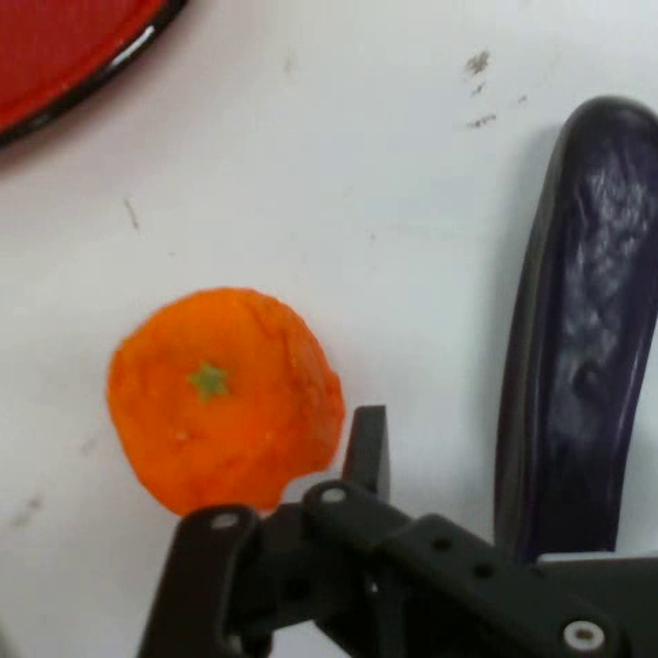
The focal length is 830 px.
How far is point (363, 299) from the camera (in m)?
0.258
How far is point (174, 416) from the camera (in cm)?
20.0
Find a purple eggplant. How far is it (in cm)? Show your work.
Position in the image: (586, 342)
Endpoints: (512, 317), (650, 342)
Span in the image = sqrt((650 - 512)^2 + (342 - 317)^2) = 140 px
Physical span: about 4.1 cm
Distance from the camera = focal length * physical span / span in the image = 830 * 4.1 / 140 = 24.3 cm
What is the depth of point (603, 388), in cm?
22.6
